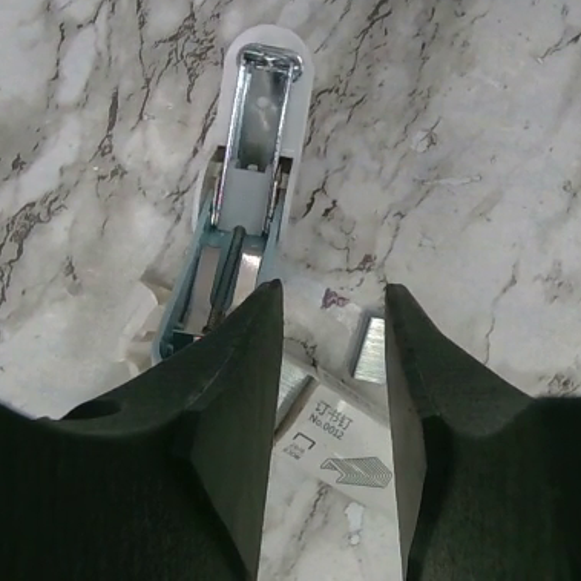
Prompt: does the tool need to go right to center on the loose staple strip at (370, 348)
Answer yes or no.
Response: Yes.

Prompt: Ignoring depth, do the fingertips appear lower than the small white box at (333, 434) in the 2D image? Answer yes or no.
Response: No.

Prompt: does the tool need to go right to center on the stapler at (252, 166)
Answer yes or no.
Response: No.

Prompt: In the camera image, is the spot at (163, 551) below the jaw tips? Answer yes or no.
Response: Yes.

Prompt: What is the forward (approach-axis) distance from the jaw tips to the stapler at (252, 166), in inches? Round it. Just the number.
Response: 2

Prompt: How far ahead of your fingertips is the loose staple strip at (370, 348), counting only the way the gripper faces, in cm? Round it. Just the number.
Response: 2

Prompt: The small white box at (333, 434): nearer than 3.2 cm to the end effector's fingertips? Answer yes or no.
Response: No.

